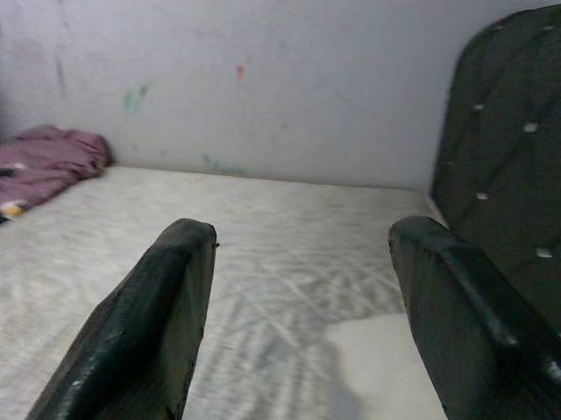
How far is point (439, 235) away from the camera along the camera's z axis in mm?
83

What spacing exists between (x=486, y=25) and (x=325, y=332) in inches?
37.88

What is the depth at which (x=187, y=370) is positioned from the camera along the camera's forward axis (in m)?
0.075

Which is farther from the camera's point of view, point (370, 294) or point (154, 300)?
point (370, 294)

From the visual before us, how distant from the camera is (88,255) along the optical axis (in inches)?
33.80

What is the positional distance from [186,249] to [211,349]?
59.2 cm

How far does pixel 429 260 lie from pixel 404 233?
17mm

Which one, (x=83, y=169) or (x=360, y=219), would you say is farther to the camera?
(x=83, y=169)

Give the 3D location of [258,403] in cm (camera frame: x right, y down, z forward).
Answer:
(-3.4, 29.3, 52.3)

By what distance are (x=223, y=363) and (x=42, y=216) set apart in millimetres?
785

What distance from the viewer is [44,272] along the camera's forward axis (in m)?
0.798

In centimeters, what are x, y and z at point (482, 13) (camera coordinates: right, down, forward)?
(56.2, -53.5, 99.2)

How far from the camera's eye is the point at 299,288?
76.1 centimetres

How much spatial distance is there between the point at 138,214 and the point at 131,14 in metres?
0.714

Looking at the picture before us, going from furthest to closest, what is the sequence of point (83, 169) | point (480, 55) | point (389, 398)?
point (83, 169), point (480, 55), point (389, 398)

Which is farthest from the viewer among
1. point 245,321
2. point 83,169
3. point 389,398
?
point 83,169

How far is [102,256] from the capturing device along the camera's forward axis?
2.805 ft

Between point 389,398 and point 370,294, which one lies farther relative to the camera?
point 370,294

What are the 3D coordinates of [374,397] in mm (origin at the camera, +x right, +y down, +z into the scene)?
(104, 214, 395)

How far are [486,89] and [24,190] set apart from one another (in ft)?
4.447

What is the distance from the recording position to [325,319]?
68.0cm

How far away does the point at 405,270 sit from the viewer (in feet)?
0.313

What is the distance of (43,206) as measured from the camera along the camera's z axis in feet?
3.598
